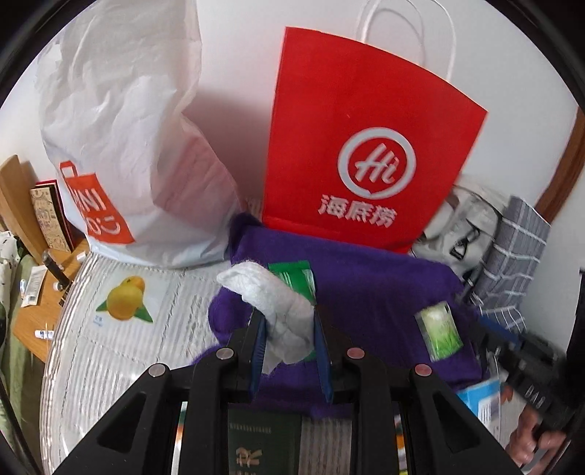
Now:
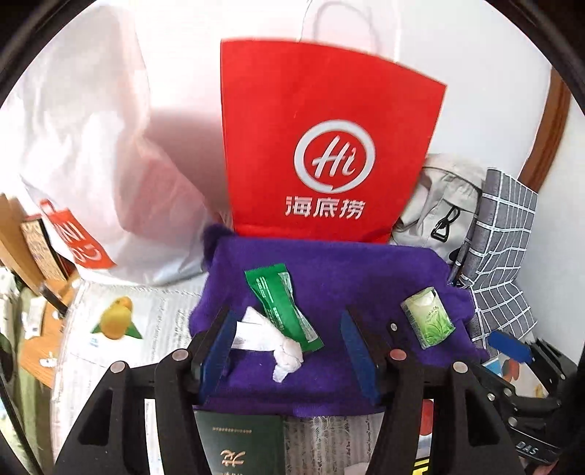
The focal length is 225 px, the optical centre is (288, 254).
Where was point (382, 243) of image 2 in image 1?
[403, 254]
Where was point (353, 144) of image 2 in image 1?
[396, 153]
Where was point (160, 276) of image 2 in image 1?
[181, 259]
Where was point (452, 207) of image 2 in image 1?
[473, 228]
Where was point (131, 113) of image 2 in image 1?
[182, 83]
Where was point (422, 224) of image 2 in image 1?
[442, 240]
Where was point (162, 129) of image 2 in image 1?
[197, 108]
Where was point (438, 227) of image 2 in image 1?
[457, 245]
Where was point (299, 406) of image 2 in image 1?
[318, 406]
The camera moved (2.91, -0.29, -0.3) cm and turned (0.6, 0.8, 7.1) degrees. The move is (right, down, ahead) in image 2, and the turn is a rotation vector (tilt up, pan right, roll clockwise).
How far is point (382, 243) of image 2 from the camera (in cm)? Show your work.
In image 1: (403, 254)
Lens distortion: too large to triangulate
Depth by eye ~ 31.7 cm
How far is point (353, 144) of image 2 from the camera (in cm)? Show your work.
In image 1: (396, 153)
Lens distortion: too large to triangulate
Depth by eye ~ 19.9 cm
